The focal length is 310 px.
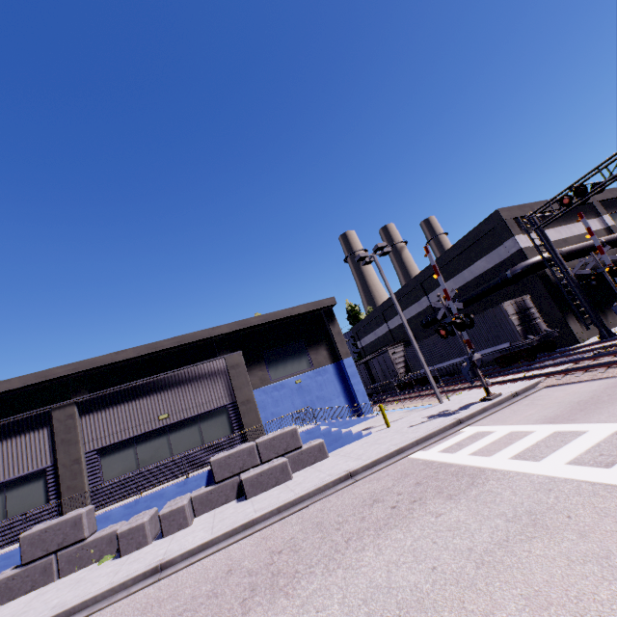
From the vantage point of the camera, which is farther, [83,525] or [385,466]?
[83,525]

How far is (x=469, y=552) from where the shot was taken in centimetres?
471

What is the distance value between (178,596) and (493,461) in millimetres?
7944

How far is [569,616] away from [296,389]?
23.2 meters

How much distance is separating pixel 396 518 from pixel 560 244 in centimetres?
2659

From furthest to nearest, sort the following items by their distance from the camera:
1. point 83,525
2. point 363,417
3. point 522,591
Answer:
point 363,417 → point 83,525 → point 522,591

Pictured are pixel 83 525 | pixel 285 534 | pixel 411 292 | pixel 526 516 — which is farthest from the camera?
pixel 411 292

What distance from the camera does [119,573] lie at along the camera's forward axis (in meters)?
8.93

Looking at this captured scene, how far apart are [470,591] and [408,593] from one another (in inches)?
34.0

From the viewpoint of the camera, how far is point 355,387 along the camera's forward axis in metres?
26.6

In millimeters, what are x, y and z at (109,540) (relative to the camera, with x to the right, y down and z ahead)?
(-7265, 8461, 11258)

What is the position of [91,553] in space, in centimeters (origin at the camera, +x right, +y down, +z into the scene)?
(-776, 875, 1101)

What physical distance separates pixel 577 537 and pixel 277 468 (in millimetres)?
10255

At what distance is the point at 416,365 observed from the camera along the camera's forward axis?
96.6ft

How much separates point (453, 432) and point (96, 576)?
1251cm

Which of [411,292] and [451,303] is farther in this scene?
[411,292]

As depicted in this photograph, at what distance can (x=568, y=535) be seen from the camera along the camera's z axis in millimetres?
4312

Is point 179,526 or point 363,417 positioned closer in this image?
point 179,526

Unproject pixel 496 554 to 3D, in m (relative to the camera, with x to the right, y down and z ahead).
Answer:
(2.71, 3.56, 4.46)

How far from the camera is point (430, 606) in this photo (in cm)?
397

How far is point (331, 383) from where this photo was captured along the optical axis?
2675 cm

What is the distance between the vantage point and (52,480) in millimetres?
13539

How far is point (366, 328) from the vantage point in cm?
4600
